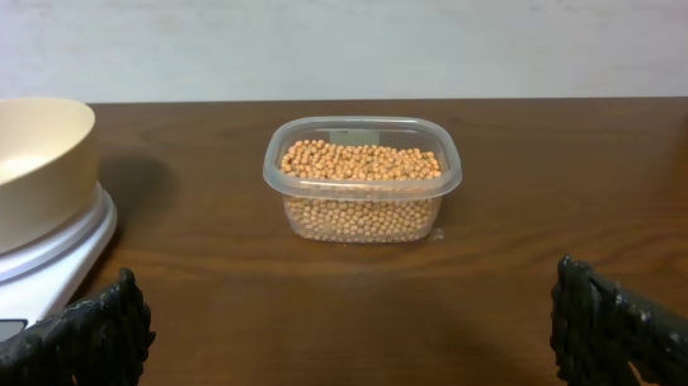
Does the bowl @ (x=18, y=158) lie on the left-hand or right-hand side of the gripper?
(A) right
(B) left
B
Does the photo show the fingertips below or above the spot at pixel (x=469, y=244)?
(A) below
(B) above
A
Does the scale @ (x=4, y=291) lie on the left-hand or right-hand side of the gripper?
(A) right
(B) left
B
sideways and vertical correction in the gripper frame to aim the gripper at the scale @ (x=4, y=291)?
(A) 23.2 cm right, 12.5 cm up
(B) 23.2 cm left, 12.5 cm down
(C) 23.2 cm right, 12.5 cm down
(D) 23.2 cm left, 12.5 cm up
B
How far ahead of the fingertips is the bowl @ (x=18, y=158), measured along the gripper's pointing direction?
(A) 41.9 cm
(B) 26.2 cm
B
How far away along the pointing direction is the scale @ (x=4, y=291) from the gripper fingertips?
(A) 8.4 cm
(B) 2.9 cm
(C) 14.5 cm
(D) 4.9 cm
C
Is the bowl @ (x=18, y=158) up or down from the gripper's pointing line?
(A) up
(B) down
B
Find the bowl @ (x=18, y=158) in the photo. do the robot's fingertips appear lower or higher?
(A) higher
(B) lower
B
